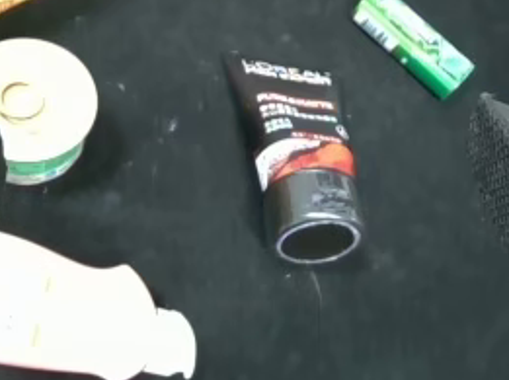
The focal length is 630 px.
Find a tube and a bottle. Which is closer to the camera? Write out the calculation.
Tube: at (289, 96), depth: about 34.8 cm
Bottle: at (69, 316), depth: about 26.5 cm
Comparison: 26.5 < 34.8
Closer to the camera: bottle
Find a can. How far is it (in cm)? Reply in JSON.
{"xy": [26, 84], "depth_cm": 29.8}
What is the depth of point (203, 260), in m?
0.319
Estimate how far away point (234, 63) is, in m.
0.376
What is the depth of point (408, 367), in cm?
31.8
